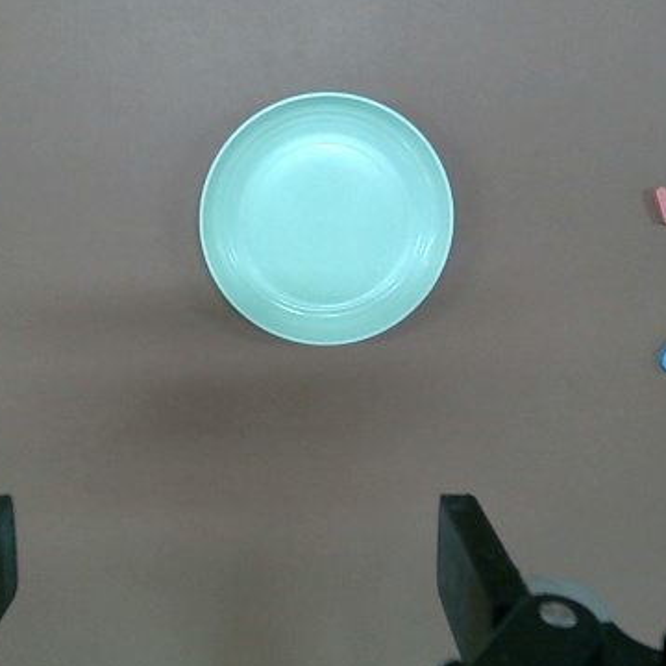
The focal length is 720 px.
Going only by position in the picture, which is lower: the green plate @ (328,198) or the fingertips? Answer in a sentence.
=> In the picture, the fingertips appear lower than the green plate @ (328,198).
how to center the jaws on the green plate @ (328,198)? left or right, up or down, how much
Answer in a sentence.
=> You'd go 5.3 cm right and 5.8 cm up.
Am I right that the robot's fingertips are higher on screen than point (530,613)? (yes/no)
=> Yes.
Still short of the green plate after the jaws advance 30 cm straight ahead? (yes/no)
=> Yes
